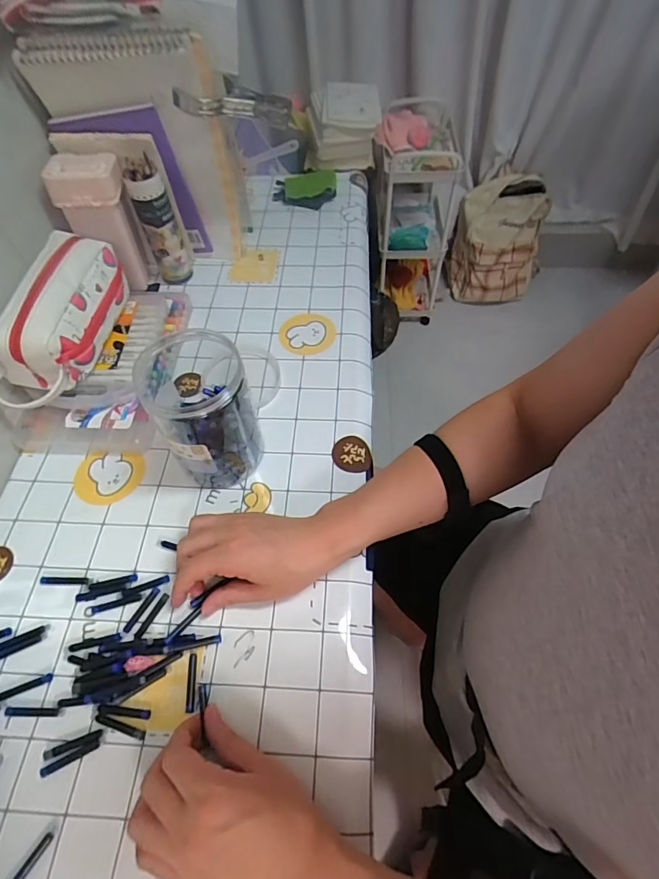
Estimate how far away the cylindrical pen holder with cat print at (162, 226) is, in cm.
64.6
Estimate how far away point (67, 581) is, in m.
0.456
